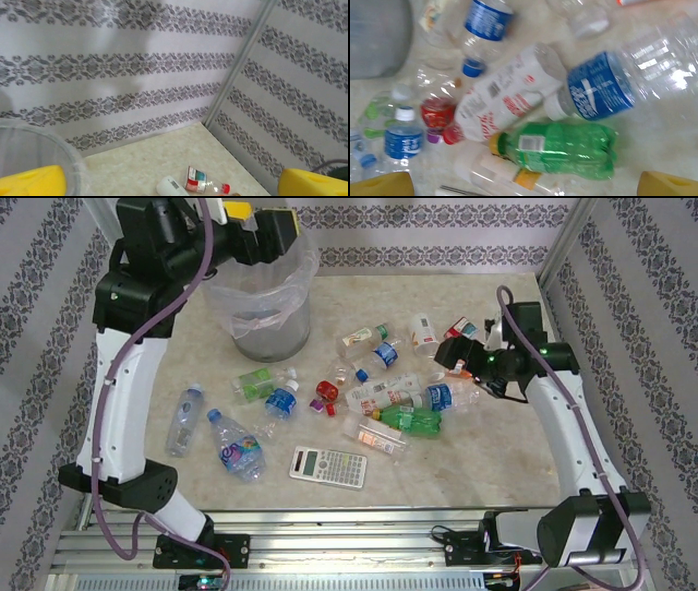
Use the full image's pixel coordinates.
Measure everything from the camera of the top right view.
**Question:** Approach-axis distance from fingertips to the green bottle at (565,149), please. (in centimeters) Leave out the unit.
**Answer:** 13

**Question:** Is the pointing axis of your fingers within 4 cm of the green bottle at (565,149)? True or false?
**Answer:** False

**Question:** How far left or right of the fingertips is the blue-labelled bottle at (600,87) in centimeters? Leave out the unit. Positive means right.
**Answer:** +7

